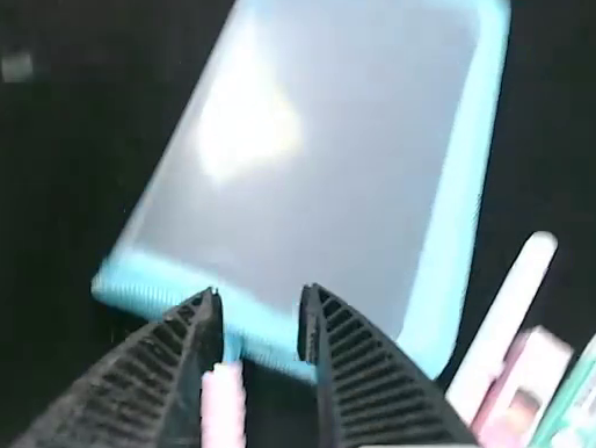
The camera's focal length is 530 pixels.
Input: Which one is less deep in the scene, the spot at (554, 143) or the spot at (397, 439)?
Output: The spot at (397, 439).
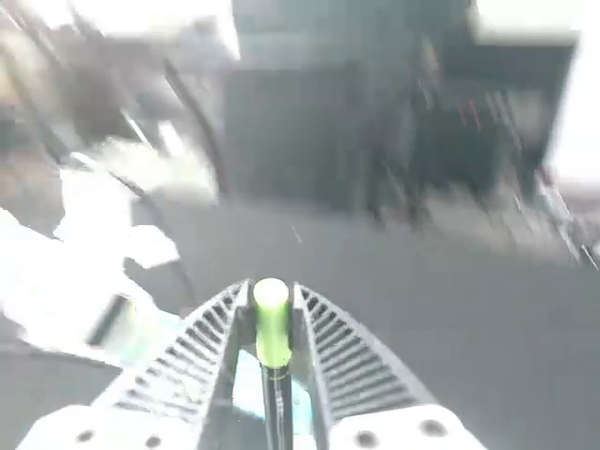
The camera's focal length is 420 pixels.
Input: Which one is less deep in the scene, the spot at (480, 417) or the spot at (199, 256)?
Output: The spot at (480, 417).
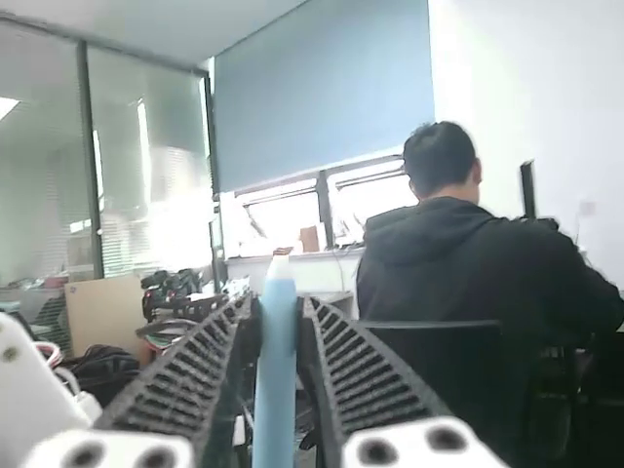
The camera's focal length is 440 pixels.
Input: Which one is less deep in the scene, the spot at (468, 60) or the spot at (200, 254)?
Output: The spot at (468, 60).
